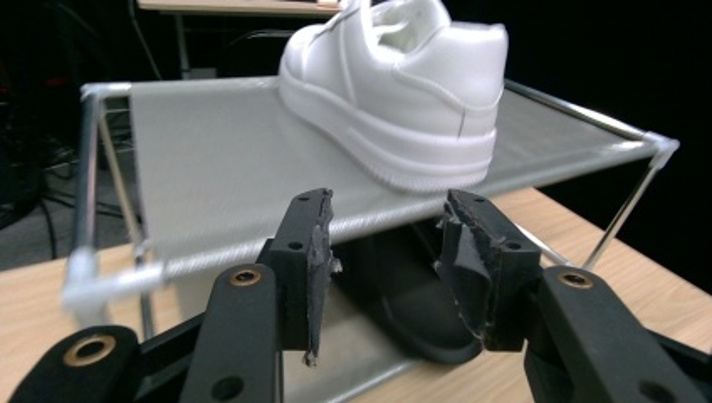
Where along the depth axis is the shoe rack at x=209, y=177, counting from the camera (metres)? 0.226
Judge whether the white shoe at x=403, y=93 lies more than 0.09 metres away from the camera. True or false? True
Estimate depth: the spot at x=316, y=378. [metres] 0.311
What's the range from the camera to the spot at x=251, y=20 (metres)? 1.806
At what distance from the camera does the spot at x=157, y=76 appear (metres)? 1.818
What is the distance between the camera and the spot at x=640, y=237 (metres)? 0.956
